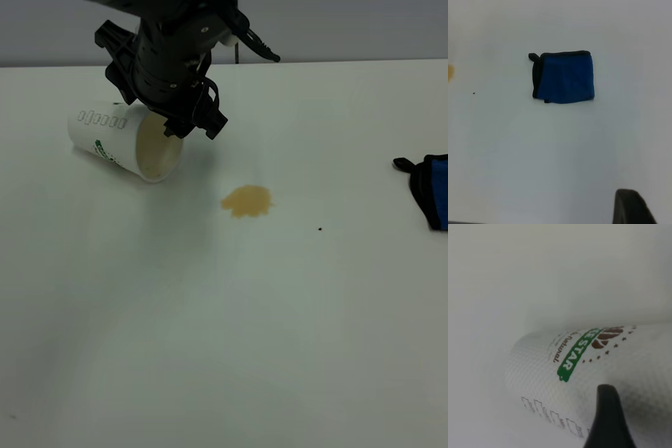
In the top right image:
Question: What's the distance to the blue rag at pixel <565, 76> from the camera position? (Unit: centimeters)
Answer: 58.8

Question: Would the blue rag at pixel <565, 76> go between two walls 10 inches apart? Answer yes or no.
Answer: Yes.

